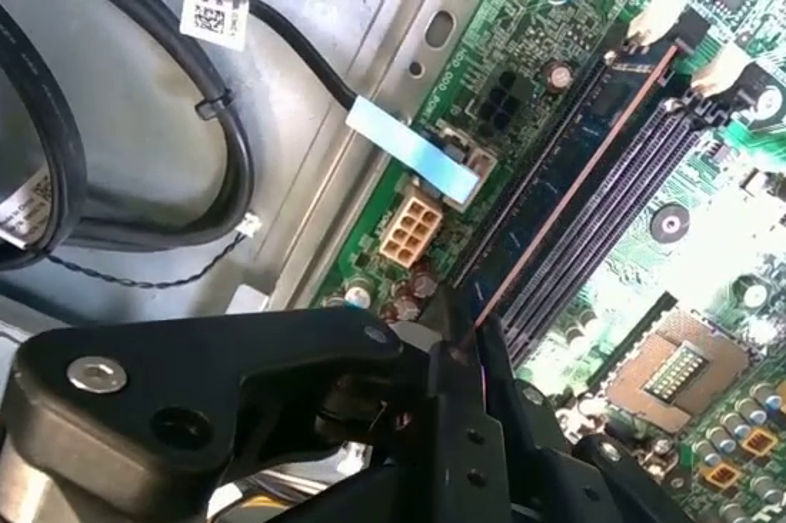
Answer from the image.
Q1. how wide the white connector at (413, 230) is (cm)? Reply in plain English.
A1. 1.2 centimetres wide.

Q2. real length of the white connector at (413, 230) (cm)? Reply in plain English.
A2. 2.0 centimetres end to end.

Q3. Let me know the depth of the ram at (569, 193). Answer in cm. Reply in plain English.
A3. Estimated at 13.8 centimetres.

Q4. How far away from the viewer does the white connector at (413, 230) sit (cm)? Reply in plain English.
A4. Close to 15.3 centimetres.

